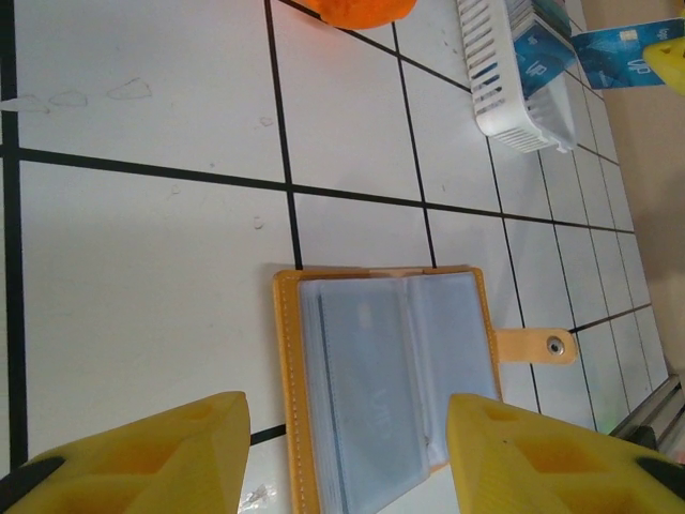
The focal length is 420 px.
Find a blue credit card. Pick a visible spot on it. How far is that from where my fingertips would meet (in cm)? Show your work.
Where the fingertips would meet: at (346, 413), depth ≈ 9.4 cm
Blue credit card: at (610, 53), depth ≈ 28.5 cm
Forward = object depth - fingertip depth = 28.5 - 9.4 = 19.1 cm
Right of the fingertips ≈ 18.3 cm
Down from the fingertips ≈ -17.5 cm
Distance = √(forward² + right² + down²) = √(19.1² + 18.3² + (-17.5)²) = 31.7 cm
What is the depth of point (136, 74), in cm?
15.2
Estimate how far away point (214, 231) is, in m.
0.16
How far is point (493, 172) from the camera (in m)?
0.33
